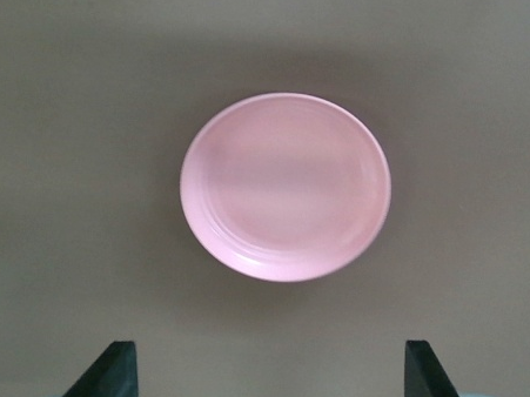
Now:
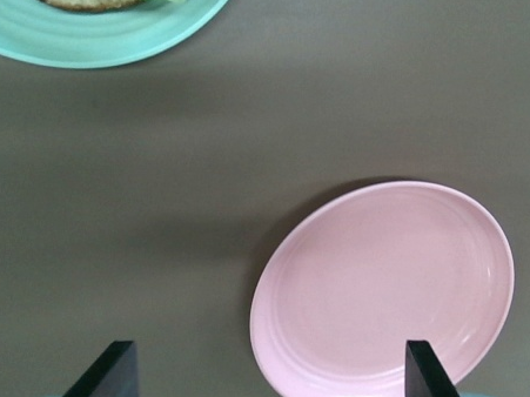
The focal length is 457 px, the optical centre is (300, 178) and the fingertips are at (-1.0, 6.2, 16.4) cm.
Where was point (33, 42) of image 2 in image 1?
out of view
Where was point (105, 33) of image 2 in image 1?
out of view
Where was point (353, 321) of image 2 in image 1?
[265, 204]
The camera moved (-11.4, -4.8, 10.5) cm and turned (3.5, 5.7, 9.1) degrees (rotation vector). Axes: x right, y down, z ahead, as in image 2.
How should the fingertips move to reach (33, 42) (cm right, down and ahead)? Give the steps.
Match in image 1: out of view, so can't triangulate
Estimated depth ≈ 23.3 cm
Right of the camera ≈ -13.8 cm
Down from the camera ≈ -7.0 cm
Offset = (right, down, depth) − fingertips = (-13.8, -7.0, 23.3) − (-1.0, 6.2, 16.4) = (-12.8, -13.2, 6.9) cm
If I closed now, would that point be between the fingertips? no
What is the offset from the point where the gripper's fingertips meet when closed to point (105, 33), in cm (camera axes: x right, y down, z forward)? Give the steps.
Match in image 1: out of view, so can't triangulate
Estimated depth ≈ 24.1 cm
Right of the camera = (x − centre x) × depth / focal length = (105 − 300) × 24.1 / 457 = -10.3 cm
Down from the camera = (y − centre y) × depth / focal length = (33 − 178) × 24.1 / 457 = -7.6 cm
Offset = (right, down, depth) − fingertips = (-10.3, -7.6, 24.1) − (-1.0, 6.2, 16.4) = (-9.3, -13.8, 7.7) cm
If I closed now, would that point be between the fingertips? no
